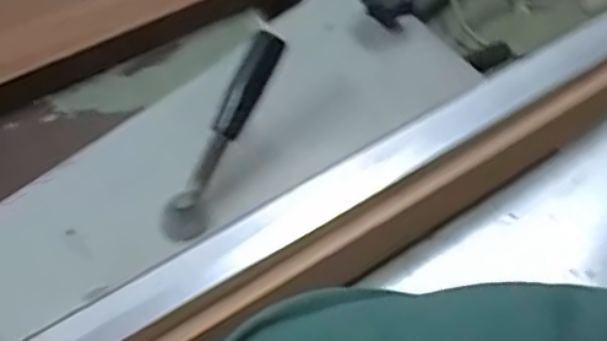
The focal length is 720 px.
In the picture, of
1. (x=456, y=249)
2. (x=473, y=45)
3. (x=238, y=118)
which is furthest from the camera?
(x=473, y=45)

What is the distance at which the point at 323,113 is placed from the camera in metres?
0.574

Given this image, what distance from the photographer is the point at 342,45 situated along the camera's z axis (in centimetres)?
60.6

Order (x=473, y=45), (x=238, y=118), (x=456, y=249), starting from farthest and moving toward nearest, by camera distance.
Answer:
(x=473, y=45) > (x=456, y=249) > (x=238, y=118)

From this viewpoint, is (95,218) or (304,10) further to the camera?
(304,10)

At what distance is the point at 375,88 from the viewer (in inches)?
23.31

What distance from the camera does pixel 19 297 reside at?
0.467 meters

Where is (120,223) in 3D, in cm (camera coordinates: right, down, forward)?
(-12.8, 3.7, 50.2)

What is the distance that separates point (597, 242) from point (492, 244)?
0.282 feet

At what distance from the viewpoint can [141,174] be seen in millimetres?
528

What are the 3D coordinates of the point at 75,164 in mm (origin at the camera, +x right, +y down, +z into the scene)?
(-171, -4, 533)

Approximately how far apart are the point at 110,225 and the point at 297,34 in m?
0.221

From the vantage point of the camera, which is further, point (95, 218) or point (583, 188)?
point (583, 188)

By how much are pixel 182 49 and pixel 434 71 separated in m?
0.236

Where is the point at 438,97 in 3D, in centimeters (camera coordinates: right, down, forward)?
(11.2, -6.1, 60.5)

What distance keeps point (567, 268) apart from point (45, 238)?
39.0 centimetres

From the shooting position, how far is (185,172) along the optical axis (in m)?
0.532

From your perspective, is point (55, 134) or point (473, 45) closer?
point (55, 134)

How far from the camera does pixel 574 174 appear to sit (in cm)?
60.1

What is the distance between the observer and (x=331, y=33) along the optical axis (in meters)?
0.609

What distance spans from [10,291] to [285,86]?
0.832ft

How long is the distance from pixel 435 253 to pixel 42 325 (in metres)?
0.295

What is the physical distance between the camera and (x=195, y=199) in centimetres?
49.3
